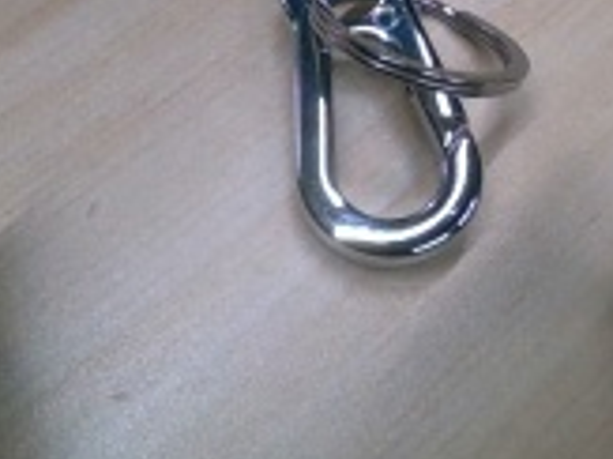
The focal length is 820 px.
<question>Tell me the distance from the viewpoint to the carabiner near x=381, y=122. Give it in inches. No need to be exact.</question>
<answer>approx. 5 in</answer>
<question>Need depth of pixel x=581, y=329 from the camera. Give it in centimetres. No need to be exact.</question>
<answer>approx. 11 cm</answer>
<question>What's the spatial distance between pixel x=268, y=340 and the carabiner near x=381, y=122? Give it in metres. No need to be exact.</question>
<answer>approx. 0.04 m</answer>
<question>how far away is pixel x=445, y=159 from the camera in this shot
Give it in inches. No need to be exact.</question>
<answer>approx. 4 in</answer>
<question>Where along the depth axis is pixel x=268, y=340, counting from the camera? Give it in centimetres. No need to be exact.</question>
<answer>approx. 10 cm</answer>
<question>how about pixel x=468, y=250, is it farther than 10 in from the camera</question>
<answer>no</answer>
